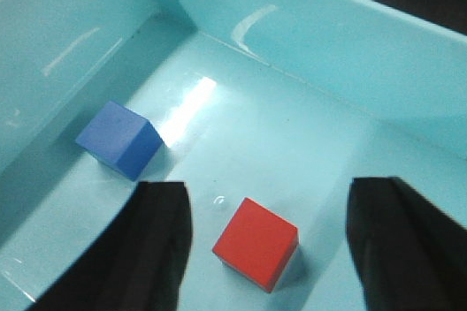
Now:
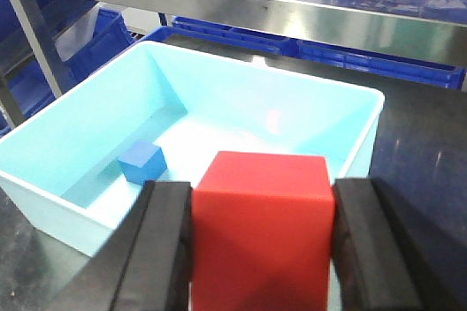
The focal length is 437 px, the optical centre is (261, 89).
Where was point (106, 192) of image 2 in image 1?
[66, 177]
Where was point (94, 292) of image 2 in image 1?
on the gripper
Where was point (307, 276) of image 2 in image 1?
out of view
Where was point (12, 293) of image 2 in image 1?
out of view
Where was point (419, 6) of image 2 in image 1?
out of view
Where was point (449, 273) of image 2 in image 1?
on the gripper
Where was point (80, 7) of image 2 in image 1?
out of view
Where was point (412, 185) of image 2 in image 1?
out of view
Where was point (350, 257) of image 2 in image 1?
on the gripper
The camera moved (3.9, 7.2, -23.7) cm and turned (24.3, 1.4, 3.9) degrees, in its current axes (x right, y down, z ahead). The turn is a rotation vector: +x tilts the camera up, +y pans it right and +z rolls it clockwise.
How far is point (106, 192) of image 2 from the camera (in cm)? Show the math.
Same point in image 1: (66, 177)
Lens distortion: small
Corrected for the turn = (66, 177) rotated by (-24.3, -1.4, -3.9) degrees = (24, 424)
Disparity in y = 424 − 192 = 232 px
Pixels from centre = 424 − 89 = 335 px
Depth = (focal length × move down − pixels from centre × move ahead) ÷ disparity = (437 × 7.2 − 335 × (-23.7)) ÷ 232 = (3146.4 − (-7939.5)) ÷ 232 = 11085.9 ÷ 232 = 47.8 cm
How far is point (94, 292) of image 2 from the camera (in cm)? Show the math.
Same point in image 1: it moves with the camera, so can't triangulate
Depth by eye ≈ 7.2 cm
